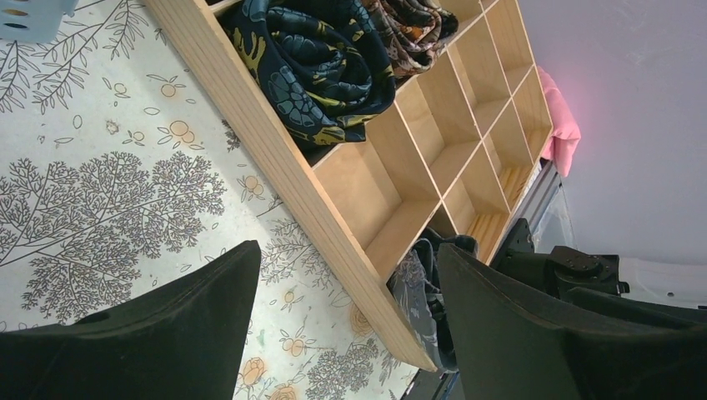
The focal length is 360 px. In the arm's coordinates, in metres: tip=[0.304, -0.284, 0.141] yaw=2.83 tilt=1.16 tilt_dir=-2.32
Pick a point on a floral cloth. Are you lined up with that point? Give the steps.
Floral cloth: pixel (310, 49)
Where the gripper would land, going straight down: (216, 246)
Error right in the image ≈ 0.026 m
Error up in the image ≈ 0.125 m
Image right, in the arm's axes = (cos(yaw), sin(yaw)) = (cos(2.83), sin(2.83)) = (-0.952, 0.307)
Image up, in the arm's axes = (-sin(yaw), cos(yaw)) = (-0.307, -0.952)
Move = error right · image right + error up · image up = 0.026 · (-0.952, 0.307) + 0.125 · (-0.307, -0.952) = (-0.063, -0.111) m
Target = tip + move = (0.304, -0.284) + (-0.063, -0.111) = (0.241, -0.395) m
Length of the move = √((-0.063)² + (-0.111)²) = 0.128 m
Lined up (within 0.02 m)? 0.128 ≥ 0.02, so no
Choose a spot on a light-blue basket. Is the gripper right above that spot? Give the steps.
Light-blue basket: pixel (30, 17)
Where the gripper would land, going straight down: (216, 246)
Error right in the image ≈ -0.103 m
Error up in the image ≈ 0.119 m
Image right, in the arm's axes = (cos(yaw), sin(yaw)) = (cos(2.83), sin(2.83)) = (-0.952, 0.307)
Image up, in the arm's axes = (-sin(yaw), cos(yaw)) = (-0.307, -0.952)
Move = error right · image right + error up · image up = -0.103 · (-0.952, 0.307) + 0.119 · (-0.307, -0.952) = (0.062, -0.145) m
Target = tip + move = (0.304, -0.284) + (0.062, -0.145) = (0.366, -0.429) m
Length of the move = √(0.062² + (-0.145)²) = 0.158 m
Lined up (within 0.02 m)? 0.158 ≥ 0.02, so no
